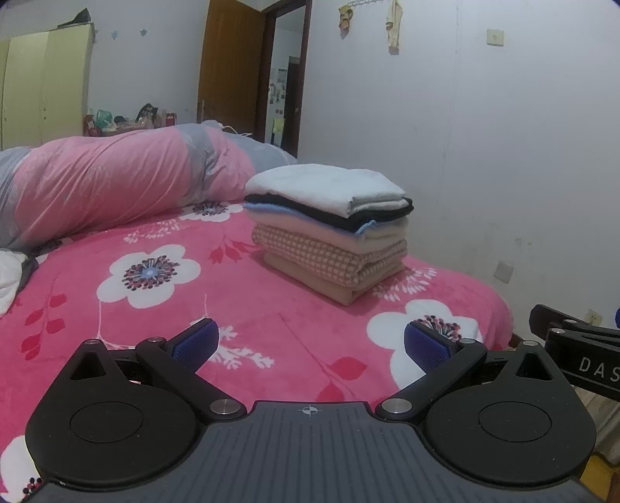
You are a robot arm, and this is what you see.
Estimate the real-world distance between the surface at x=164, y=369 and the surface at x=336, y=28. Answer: 213.8 cm or so.
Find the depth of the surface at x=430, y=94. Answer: Around 119.6 cm.
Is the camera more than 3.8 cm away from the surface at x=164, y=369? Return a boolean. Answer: True
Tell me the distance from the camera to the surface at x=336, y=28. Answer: The surface at x=336, y=28 sits about 151.5 cm away.
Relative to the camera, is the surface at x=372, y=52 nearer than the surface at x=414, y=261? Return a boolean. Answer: False
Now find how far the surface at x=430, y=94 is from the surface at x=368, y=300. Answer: It's about 119.8 cm.
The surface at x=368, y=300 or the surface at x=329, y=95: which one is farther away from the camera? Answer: The surface at x=329, y=95 is further away.
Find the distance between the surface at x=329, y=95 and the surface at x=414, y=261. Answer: It's about 151.5 cm.
